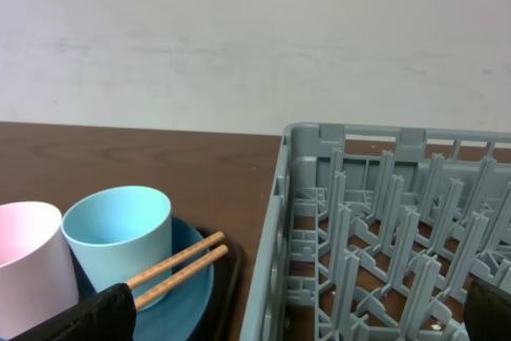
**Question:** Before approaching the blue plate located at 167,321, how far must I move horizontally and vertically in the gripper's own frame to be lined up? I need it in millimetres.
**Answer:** Left by 101 millimetres, down by 140 millimetres

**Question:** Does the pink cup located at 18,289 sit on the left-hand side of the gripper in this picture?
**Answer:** Yes

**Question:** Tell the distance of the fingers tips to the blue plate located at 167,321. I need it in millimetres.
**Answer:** About 216 millimetres

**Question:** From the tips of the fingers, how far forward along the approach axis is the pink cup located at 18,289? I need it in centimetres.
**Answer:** About 9.7 centimetres

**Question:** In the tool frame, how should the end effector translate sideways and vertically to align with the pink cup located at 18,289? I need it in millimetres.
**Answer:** Left by 177 millimetres, down by 78 millimetres

